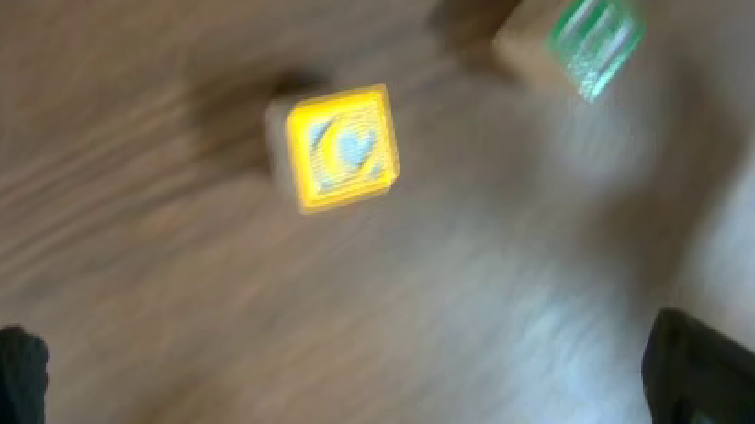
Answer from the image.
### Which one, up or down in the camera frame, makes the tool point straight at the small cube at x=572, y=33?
Up.

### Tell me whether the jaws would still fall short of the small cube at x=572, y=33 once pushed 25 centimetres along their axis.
No.

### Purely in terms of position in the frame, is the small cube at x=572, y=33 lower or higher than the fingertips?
Higher.

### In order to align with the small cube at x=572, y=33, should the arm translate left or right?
Right.

